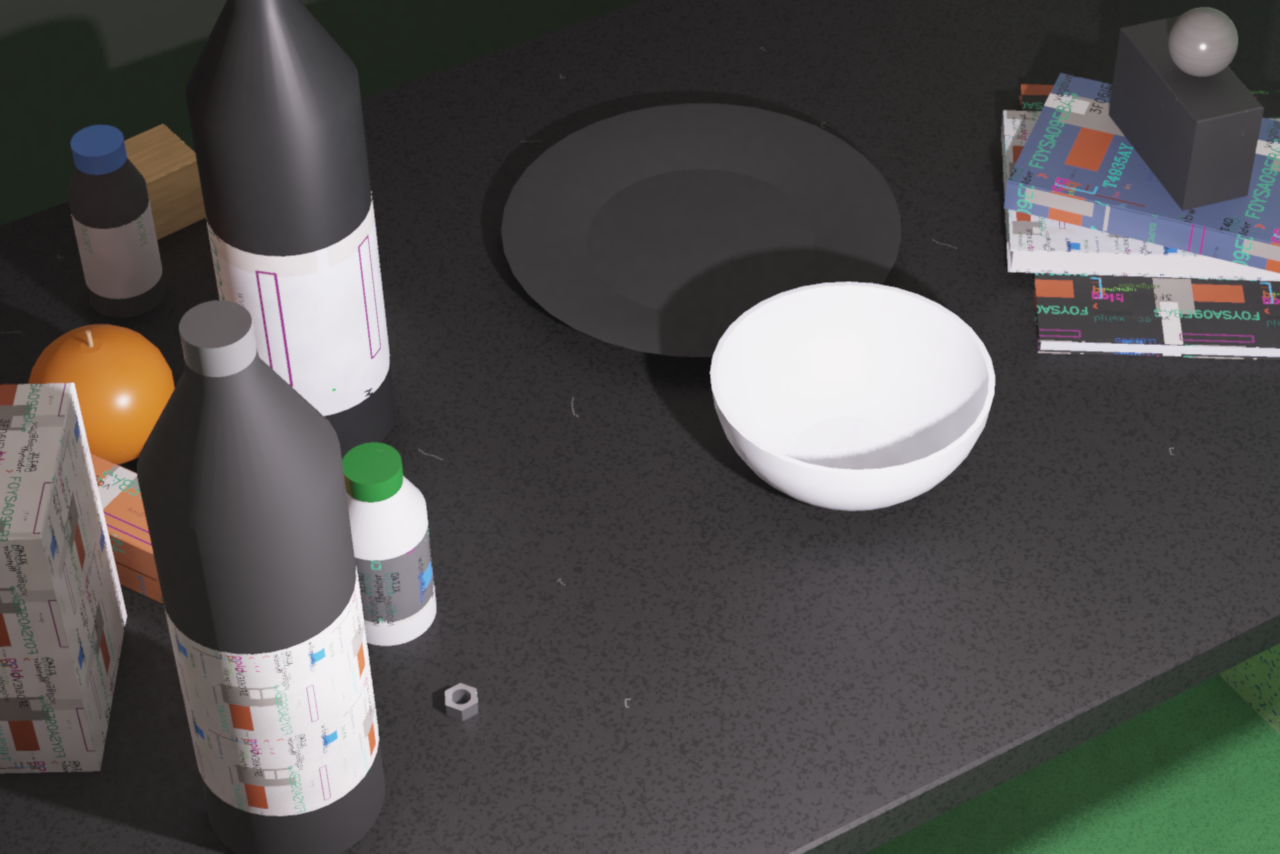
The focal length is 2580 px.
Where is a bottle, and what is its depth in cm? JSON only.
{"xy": [262, 597], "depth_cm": 111.8}
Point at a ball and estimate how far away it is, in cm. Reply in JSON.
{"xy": [1203, 41], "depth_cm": 148.1}
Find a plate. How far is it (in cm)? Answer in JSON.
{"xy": [693, 222], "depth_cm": 159.3}
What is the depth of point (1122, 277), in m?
1.540
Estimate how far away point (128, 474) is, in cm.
138.9
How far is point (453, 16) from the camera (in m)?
2.057
